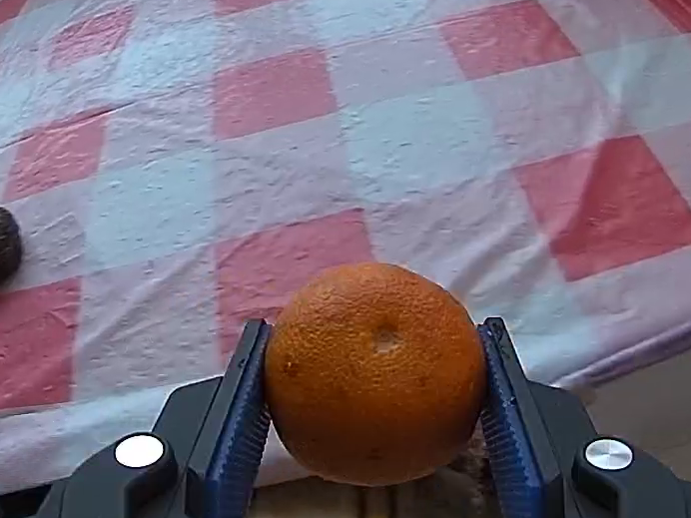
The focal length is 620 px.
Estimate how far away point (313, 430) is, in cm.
9.5
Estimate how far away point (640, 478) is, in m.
0.070
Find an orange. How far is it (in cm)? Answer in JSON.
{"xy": [373, 354], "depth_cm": 9.5}
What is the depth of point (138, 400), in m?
0.180
